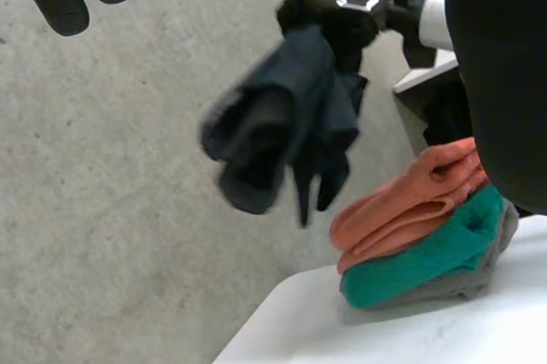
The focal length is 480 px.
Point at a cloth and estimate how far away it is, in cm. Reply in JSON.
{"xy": [455, 249], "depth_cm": 53.0}
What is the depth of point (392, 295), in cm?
59.1
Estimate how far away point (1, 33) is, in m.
0.702
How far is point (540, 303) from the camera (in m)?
0.494
